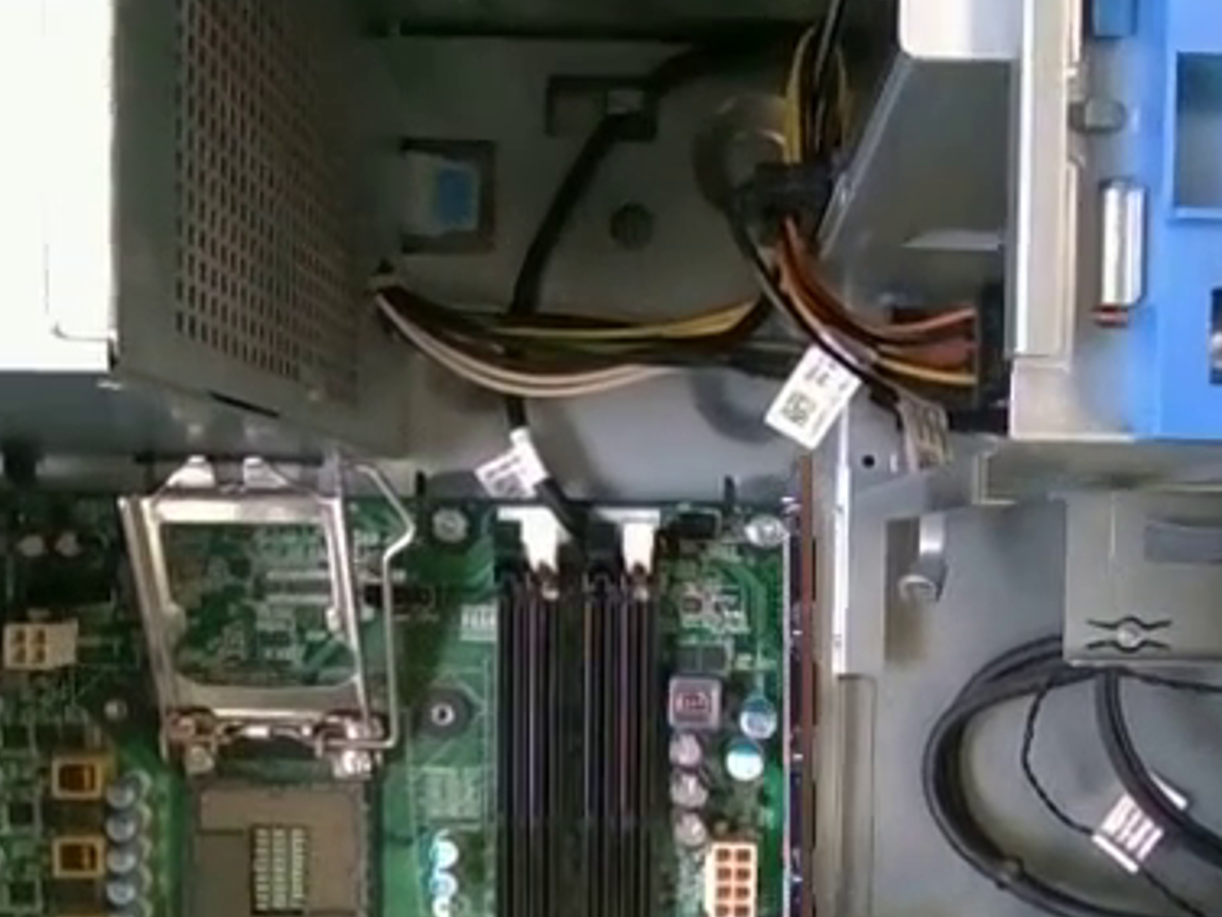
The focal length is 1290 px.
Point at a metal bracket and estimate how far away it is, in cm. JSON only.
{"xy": [333, 720], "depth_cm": 28.9}
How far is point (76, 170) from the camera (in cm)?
14.8
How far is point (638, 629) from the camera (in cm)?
28.8
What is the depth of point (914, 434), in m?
0.261
